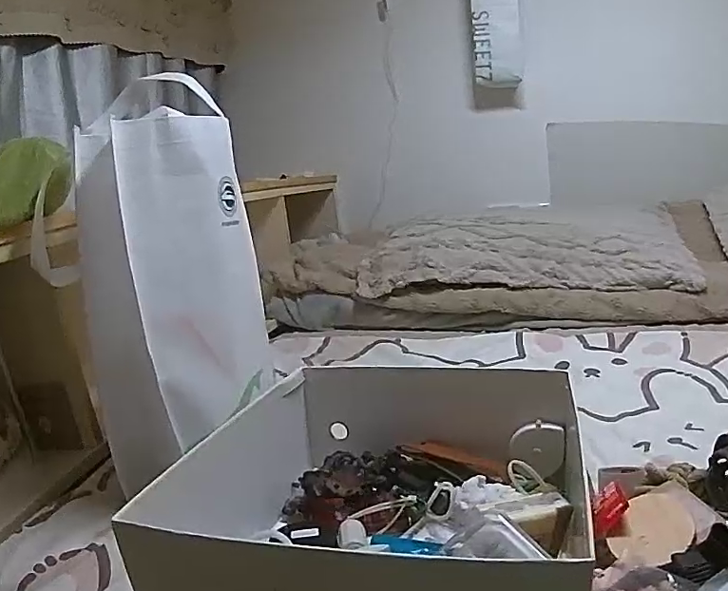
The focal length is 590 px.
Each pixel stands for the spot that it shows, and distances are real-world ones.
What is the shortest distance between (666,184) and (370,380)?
114.3cm

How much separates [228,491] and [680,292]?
89.6 centimetres

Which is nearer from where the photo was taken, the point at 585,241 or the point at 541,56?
the point at 585,241

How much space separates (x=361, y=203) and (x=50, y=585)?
1.297 m

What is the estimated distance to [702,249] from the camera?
3.776 feet

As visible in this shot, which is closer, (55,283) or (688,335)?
(55,283)

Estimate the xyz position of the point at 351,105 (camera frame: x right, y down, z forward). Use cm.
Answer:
(-5.2, -51.6, 153.3)

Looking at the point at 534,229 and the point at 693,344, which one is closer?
the point at 693,344

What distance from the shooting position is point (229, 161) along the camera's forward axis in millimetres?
627

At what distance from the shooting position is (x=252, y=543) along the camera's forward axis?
0.850 feet

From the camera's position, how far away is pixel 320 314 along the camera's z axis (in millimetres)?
1145

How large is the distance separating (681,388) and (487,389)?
1.081ft

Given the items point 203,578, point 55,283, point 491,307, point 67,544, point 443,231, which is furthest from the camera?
point 443,231

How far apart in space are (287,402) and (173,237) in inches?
7.69

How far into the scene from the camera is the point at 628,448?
0.546 metres

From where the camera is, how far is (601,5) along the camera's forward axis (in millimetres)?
1290

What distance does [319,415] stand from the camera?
0.575 meters

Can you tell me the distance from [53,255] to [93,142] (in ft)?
0.618

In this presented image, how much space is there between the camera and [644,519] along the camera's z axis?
0.357m

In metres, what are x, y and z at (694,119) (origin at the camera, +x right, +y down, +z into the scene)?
(0.799, -0.499, 1.283)

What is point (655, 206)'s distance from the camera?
1.268 meters

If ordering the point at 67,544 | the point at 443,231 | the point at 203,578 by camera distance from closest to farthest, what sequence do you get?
the point at 203,578, the point at 67,544, the point at 443,231

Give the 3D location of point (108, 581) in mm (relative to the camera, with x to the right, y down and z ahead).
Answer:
(-221, 215, 406)
